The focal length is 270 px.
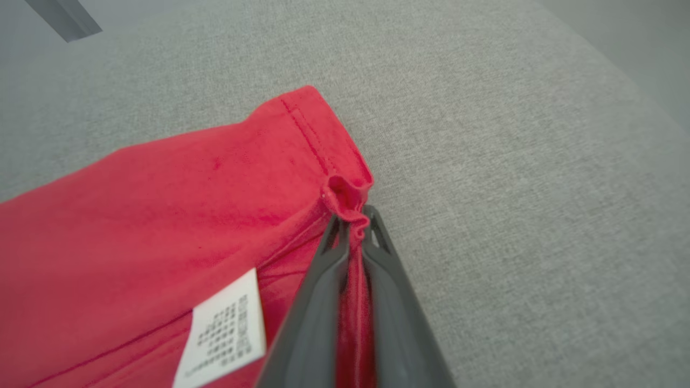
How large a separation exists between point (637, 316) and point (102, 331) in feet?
0.68

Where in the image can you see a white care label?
[223, 328]

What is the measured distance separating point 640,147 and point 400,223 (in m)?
0.14

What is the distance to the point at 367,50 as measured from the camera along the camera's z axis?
17.5 cm

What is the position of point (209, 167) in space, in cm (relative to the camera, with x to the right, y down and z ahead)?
(-6.5, -1.3, 12.8)

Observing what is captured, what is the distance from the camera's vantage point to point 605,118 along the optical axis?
0.474ft

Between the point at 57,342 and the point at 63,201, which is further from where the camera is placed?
the point at 63,201

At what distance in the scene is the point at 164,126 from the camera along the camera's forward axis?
0.15 m

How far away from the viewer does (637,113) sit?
5.74 inches

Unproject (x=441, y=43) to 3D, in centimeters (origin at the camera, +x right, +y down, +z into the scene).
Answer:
(6.6, -10.1, 17.8)

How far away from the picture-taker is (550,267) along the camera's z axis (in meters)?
0.11

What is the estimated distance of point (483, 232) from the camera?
115mm

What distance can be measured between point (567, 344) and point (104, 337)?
0.17m

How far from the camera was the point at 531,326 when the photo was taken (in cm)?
9.8

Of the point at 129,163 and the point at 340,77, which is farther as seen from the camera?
the point at 340,77

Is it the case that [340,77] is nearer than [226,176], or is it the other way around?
[226,176]

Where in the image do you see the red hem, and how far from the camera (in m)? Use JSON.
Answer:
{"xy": [345, 194], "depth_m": 0.111}

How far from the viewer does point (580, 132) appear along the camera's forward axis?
140mm

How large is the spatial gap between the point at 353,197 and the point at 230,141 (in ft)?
0.24
